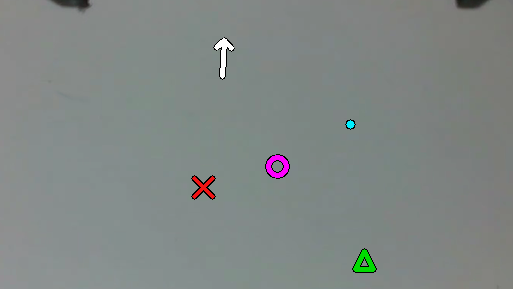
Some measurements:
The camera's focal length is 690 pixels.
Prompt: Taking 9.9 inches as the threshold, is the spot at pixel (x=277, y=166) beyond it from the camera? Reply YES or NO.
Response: YES

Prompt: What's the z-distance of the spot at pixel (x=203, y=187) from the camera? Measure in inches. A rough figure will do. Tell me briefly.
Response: 15 inches.

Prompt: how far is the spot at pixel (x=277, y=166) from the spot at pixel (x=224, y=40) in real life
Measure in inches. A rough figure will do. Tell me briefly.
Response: Roughly 3 inches in a straight line.

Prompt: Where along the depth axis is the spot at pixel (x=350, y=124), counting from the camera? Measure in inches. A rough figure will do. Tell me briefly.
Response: Depth: 17 inches.

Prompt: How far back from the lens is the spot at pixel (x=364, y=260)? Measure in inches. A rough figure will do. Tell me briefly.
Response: Maybe 16 inches.

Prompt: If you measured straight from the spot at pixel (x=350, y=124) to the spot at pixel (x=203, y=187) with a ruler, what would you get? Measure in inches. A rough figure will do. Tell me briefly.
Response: About 4 inches, straight-line.

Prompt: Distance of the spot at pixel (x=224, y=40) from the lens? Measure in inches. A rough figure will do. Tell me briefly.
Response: About 17 inches from the camera.

